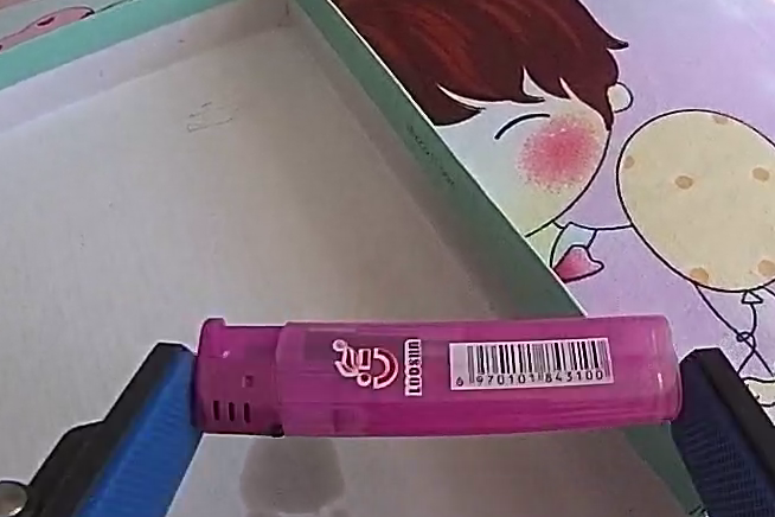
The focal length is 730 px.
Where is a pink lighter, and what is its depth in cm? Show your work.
Location: (436, 376)
Endpoints: (436, 322), (436, 436)
Size in pixels = 436 - 322 = 114 px
Actual size: about 1.8 cm
Depth = focal length * actual size / size in pixels = 730 * 1.8 / 114 = 11.5 cm
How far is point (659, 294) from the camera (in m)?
0.179
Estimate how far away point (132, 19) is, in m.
0.245
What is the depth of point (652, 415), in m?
0.109
